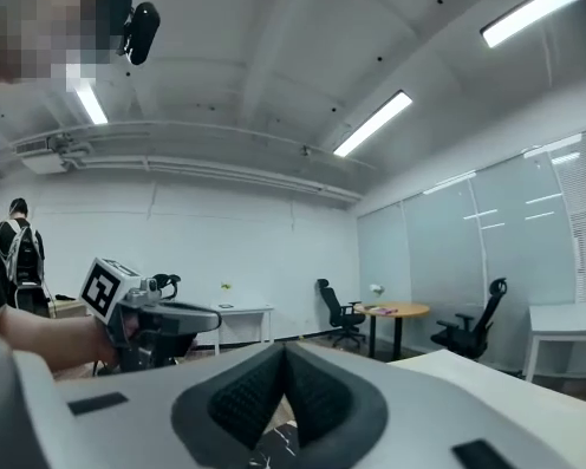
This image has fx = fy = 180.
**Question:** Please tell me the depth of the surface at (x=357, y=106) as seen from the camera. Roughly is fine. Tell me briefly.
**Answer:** 2.6 metres.

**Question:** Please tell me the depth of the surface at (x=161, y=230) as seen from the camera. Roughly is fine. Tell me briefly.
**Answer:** 2.4 metres.

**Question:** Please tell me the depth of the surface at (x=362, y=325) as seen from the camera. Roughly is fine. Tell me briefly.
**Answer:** 3.2 metres.

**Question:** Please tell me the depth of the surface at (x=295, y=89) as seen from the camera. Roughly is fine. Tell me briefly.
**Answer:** 2.3 metres.

